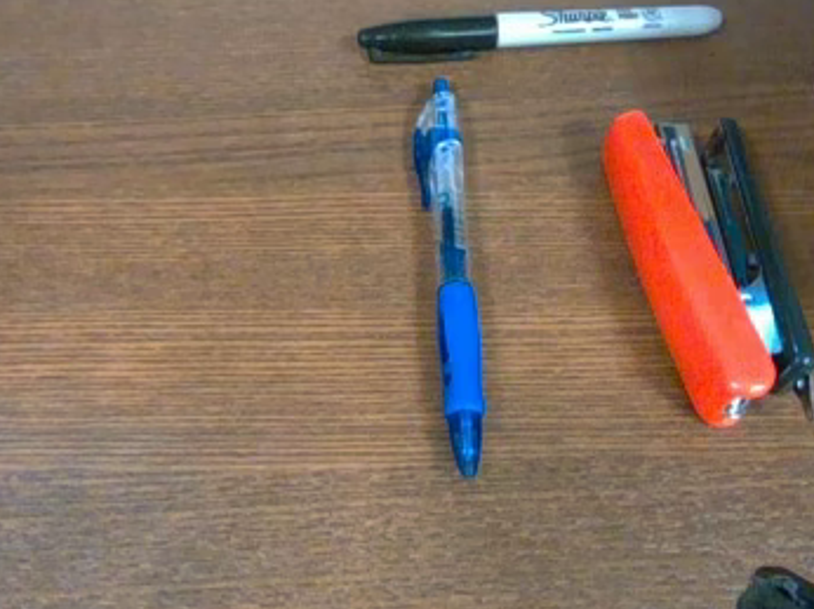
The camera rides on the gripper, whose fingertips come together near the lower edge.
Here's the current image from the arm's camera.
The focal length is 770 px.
### Need depth of the blue pen seen at [434, 144] from the camera. Answer in cm.
25.2 centimeters

### How much do I need to move up or down, in my own frame, to center the gripper on the blue pen seen at [434, 144], in cm?
up 1.8 centimeters

### If the gripper were to line up with the blue pen seen at [434, 144], would it shift left or right?
right

